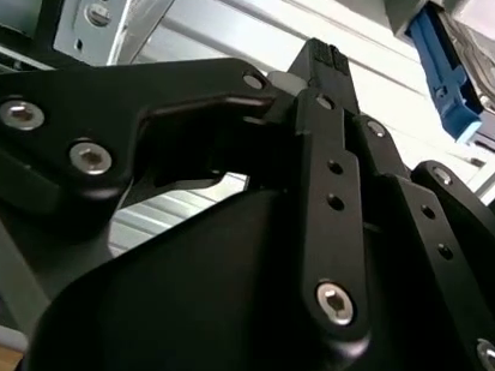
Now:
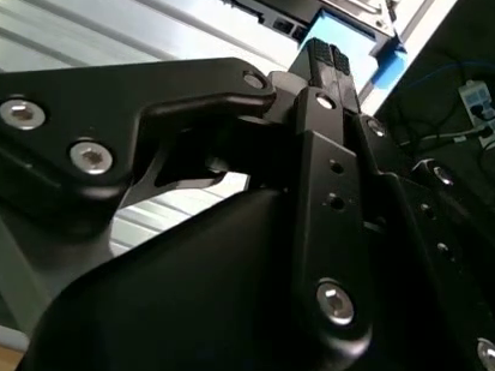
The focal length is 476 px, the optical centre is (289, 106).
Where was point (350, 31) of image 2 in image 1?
out of view
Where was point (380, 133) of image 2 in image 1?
on the gripper
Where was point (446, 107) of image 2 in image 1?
hidden
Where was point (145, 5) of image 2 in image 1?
hidden
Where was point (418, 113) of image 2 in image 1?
hidden
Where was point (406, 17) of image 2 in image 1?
out of view
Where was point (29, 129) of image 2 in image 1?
on the gripper
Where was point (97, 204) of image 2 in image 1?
on the gripper
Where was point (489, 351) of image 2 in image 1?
on the gripper
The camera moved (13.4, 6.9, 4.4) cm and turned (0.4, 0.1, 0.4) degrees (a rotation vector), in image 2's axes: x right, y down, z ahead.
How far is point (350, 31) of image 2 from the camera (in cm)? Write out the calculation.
Same point in image 1: out of view, so can't triangulate
Depth ~ 19.0 cm
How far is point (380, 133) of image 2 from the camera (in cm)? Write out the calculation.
Same point in image 1: it moves with the camera, so can't triangulate
Depth ~ 12.8 cm
